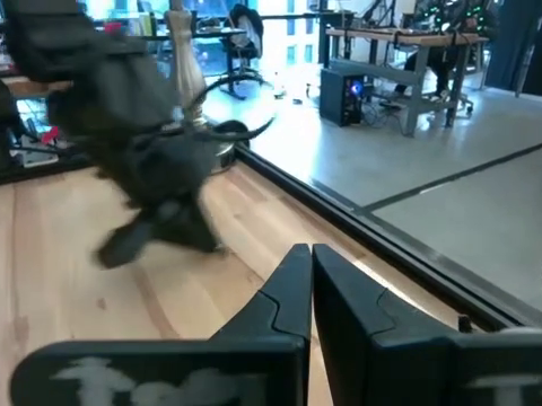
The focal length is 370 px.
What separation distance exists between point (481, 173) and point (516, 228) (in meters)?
0.723

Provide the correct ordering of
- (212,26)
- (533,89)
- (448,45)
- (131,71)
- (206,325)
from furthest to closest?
(212,26), (533,89), (448,45), (206,325), (131,71)

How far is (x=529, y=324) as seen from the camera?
0.294 metres

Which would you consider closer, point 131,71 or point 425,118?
point 131,71

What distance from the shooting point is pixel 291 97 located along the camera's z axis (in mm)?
4420

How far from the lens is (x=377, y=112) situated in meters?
3.529

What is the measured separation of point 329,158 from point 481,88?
304.3 cm

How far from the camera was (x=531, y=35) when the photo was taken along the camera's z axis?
3837 millimetres

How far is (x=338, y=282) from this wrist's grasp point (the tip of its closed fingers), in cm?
3.0

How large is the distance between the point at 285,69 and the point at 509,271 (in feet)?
13.623

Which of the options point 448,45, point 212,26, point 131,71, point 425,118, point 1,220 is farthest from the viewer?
point 212,26

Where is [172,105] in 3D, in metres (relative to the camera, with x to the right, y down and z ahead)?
(-0.080, -0.079, 0.300)

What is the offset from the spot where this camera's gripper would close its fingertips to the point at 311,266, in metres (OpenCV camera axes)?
(-0.004, -0.002, -0.021)

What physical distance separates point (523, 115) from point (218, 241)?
169.56 inches

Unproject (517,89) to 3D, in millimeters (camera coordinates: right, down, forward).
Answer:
(2854, -1312, 4117)

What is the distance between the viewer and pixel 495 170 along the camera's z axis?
2.551m

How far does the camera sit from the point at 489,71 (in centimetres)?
431.7

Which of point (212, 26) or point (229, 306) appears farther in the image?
point (212, 26)

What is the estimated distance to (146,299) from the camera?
36.0 centimetres

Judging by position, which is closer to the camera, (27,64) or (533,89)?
(27,64)

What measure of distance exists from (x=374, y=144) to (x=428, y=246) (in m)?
1.428

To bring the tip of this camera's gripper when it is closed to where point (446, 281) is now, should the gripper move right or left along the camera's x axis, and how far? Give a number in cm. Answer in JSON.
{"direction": "right", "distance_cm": 15.4}

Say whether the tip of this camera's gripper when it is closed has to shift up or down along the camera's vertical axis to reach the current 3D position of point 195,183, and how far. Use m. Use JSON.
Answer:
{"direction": "up", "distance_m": 0.036}

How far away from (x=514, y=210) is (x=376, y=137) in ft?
4.530

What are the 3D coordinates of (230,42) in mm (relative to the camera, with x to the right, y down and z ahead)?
(-528, -2131, 4849)

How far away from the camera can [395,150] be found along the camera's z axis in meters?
2.943

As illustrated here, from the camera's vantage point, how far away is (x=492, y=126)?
338.7 centimetres
